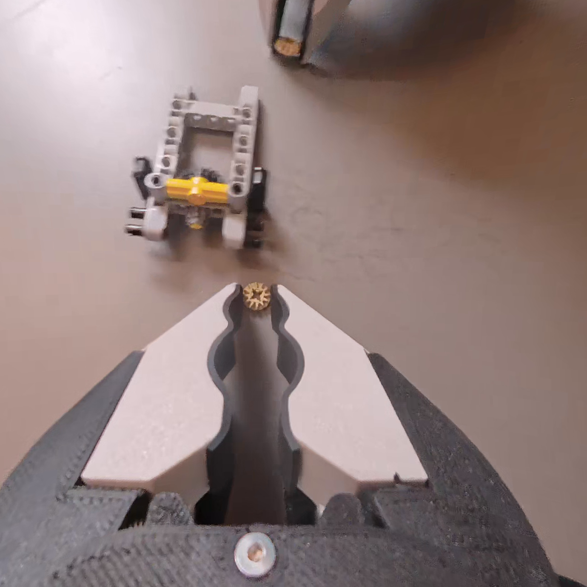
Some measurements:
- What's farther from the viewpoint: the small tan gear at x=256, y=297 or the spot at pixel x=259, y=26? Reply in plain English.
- The spot at pixel x=259, y=26 is further.
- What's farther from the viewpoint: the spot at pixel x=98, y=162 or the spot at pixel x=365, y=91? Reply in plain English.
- The spot at pixel x=365, y=91 is further.
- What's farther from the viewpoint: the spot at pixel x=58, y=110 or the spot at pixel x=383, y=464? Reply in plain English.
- The spot at pixel x=58, y=110 is further.
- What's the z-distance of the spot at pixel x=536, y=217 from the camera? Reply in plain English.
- 19.0 cm.
